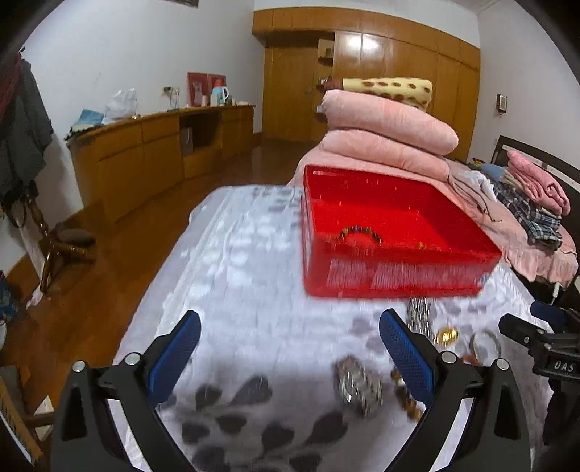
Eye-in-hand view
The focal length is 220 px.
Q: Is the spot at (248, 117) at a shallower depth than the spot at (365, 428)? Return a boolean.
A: False
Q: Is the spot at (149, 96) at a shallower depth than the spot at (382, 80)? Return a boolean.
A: False
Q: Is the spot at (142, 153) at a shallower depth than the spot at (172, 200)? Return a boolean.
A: True
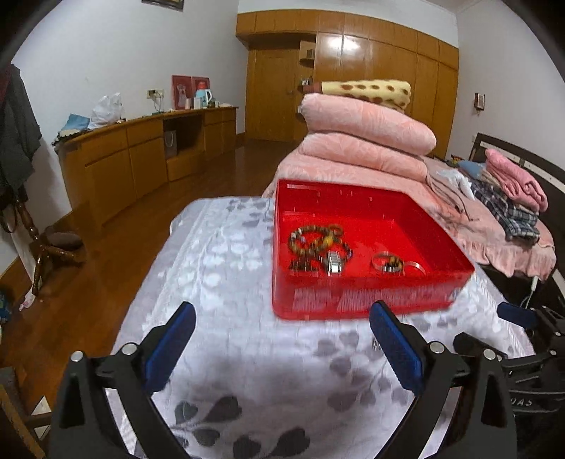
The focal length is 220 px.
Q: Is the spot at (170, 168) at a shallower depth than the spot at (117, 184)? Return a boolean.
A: False
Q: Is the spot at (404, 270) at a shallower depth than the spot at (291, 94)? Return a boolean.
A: True
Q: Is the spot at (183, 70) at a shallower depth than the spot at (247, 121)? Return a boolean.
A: True
